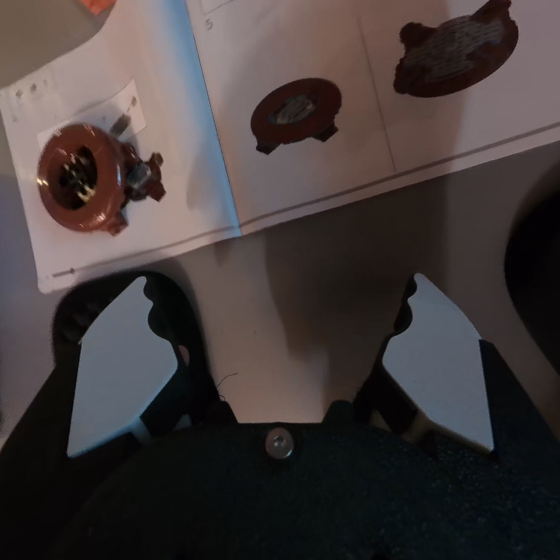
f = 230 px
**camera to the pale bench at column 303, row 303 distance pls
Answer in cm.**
around 15.4 cm

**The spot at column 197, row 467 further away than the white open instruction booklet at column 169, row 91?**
nope

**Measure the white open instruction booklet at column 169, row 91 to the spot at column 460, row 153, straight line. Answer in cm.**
around 19.0 cm

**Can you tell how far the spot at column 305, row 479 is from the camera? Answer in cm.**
around 4.5 cm

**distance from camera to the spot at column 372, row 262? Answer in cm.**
around 14.2 cm

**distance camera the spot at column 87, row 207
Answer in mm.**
around 168 mm

